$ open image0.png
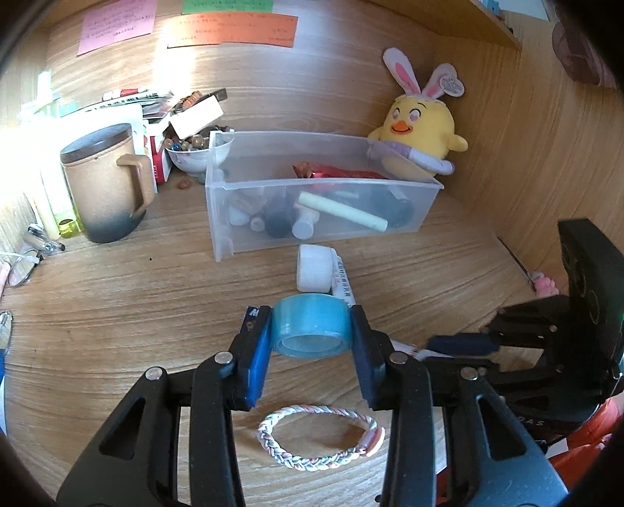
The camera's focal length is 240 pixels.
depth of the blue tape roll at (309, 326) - 9 centimetres
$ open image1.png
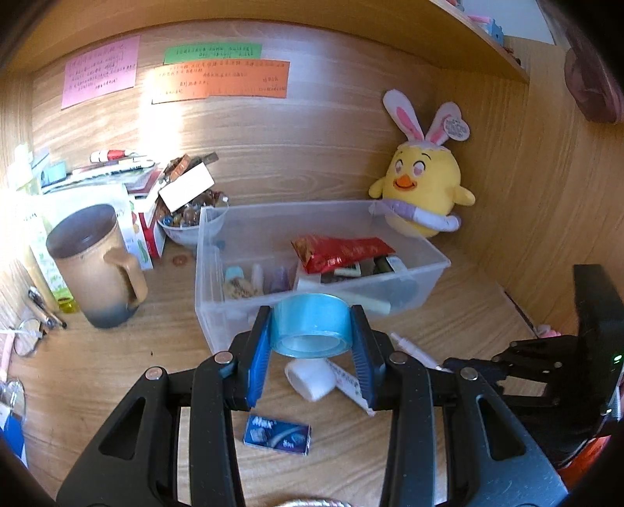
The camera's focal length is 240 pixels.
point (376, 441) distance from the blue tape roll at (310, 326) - 14 centimetres
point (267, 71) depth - 28 centimetres
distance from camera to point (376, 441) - 15 centimetres
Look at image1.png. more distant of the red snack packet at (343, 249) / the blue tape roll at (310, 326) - the red snack packet
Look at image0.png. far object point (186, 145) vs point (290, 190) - point (186, 145)
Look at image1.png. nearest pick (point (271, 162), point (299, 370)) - point (299, 370)
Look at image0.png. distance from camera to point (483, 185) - 35 centimetres
